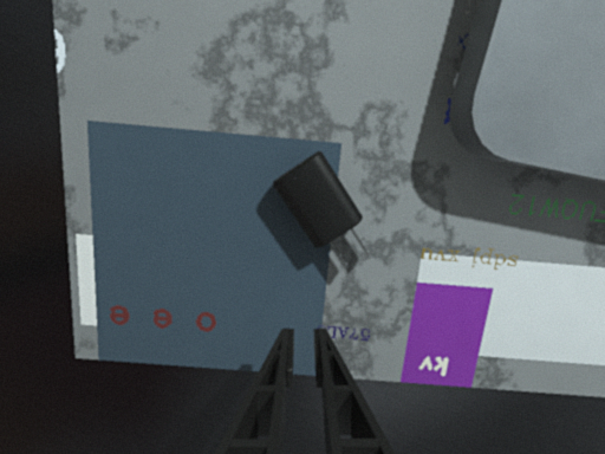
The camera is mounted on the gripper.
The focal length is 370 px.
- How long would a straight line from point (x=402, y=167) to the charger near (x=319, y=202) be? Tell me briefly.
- About 1.9in apart.
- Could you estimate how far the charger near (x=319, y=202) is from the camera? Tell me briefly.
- Around 7.0in.
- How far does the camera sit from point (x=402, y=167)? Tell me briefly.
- I'd estimate 7.4in.
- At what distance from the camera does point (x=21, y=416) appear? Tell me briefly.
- Depth: 8.8in.
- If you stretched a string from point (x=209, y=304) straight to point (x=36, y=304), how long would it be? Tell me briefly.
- That's roughly 3.9in.
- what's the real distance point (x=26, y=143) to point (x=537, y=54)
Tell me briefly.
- 10.0in or so.
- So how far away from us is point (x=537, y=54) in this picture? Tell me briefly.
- About 6.8in from the camera.
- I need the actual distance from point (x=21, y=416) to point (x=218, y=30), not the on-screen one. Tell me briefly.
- Just about 9.9in.
